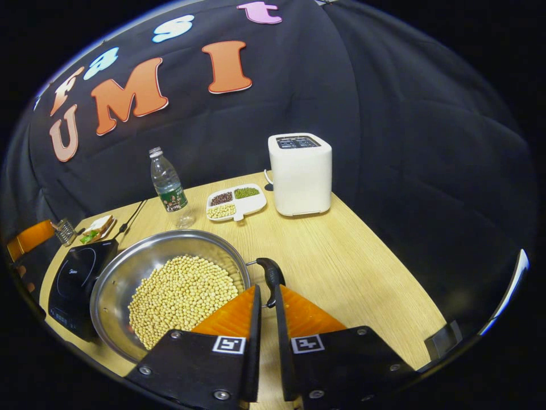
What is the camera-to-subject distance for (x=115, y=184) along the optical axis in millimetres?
598

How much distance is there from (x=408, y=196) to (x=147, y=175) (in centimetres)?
109.6

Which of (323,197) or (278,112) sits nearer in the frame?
(323,197)

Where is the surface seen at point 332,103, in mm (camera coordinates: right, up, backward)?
(264, 503, -648)

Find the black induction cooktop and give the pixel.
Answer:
(73, 279)

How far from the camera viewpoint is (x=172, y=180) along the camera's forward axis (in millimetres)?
366

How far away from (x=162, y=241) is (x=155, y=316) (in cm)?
15.4

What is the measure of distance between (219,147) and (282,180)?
45.7cm

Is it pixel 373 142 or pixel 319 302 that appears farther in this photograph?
pixel 373 142

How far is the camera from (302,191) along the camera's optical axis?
36.6cm

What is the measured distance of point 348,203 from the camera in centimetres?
92.1

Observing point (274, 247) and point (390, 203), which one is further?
point (390, 203)

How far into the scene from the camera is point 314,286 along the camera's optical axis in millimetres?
240

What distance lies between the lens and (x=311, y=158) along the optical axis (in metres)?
0.33

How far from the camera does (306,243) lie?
1.076ft

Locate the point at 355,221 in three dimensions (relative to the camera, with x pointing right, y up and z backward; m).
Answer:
(0.177, -0.040, -0.360)

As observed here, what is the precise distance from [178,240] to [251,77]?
703 millimetres

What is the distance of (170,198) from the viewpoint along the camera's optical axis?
0.37 meters
